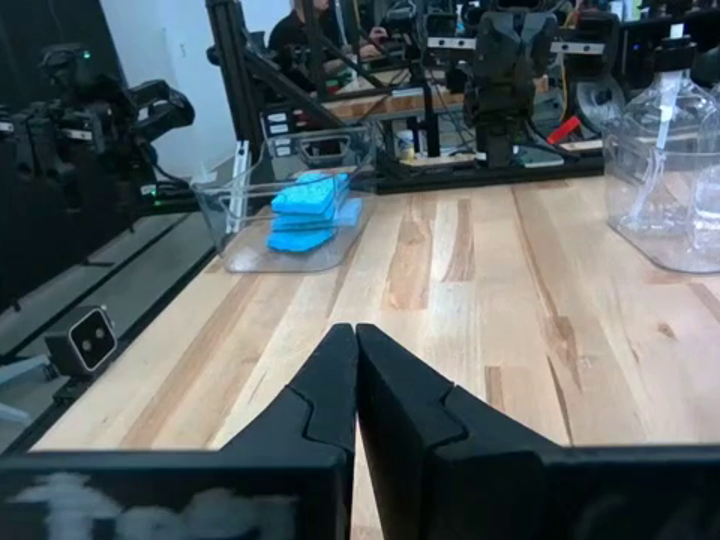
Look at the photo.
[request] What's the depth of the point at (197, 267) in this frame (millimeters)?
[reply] The estimated depth of the point at (197, 267) from the camera is 579 mm.
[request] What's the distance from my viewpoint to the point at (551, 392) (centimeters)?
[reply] From where the picture was taken, the point at (551, 392) is about 32.1 cm away.
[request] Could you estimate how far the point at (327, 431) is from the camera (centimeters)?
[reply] From the viewpoint of this photo, the point at (327, 431) is 6.2 cm away.
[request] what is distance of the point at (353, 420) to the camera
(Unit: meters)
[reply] The point at (353, 420) lies at roughly 0.066 m from the camera.
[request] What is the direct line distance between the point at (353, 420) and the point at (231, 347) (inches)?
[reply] The distance separating the point at (353, 420) and the point at (231, 347) is roughly 14.4 in.
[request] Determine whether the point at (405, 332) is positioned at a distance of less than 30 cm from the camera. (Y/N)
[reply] N
